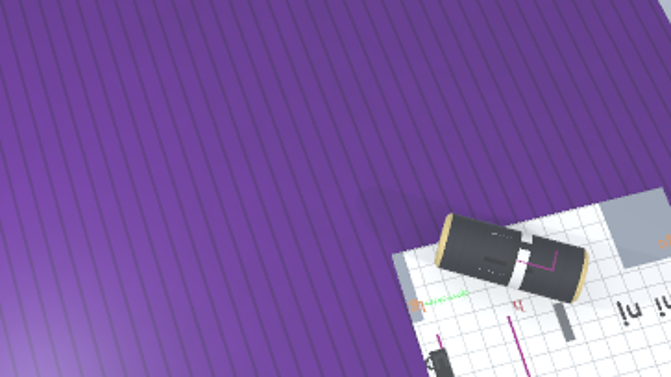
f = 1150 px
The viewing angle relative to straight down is 23°.
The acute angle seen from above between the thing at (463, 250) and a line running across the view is 15°.
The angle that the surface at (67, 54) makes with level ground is 0°.
